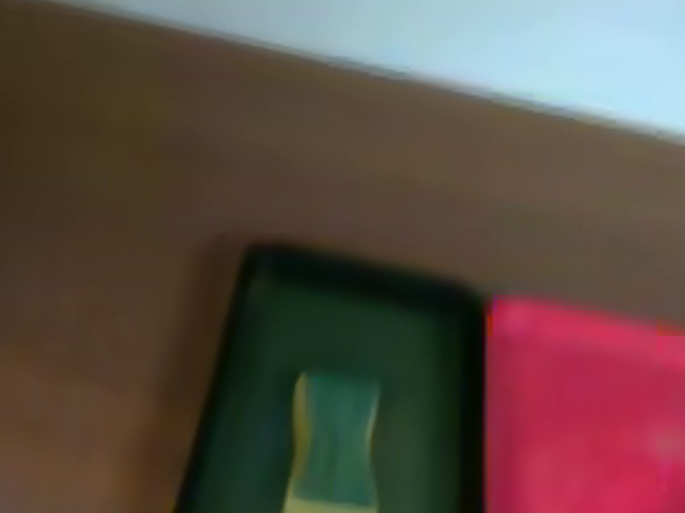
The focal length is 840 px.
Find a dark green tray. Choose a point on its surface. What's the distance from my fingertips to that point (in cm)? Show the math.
Where the fingertips would meet: at (323, 437), depth ~ 9.5 cm
Dark green tray: at (337, 316), depth ~ 63.8 cm
Forward = object depth - fingertip depth = 63.8 - 9.5 = 54.3 cm
Right of the fingertips ~ 0.5 cm
Down from the fingertips ~ 9.9 cm
Total distance = sqrt(forward**2 + right**2 + down**2) = sqrt(54.3**2 + 0.5**2 + 9.9**2) = 55.2 cm
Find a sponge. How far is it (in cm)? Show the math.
Position in the image: (332, 504)
Edges: (296, 451), (370, 457)
Apparent size = sqrt((370 - 296)**2 + (457 - 451)**2) = 74 px
Physical size ~ 4.8 cm
Depth = focal length * physical size / apparent size = 840 * 4.8 / 74 = 54.5 cm
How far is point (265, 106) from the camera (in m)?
0.81
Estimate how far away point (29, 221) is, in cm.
65.4
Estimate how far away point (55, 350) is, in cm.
57.9
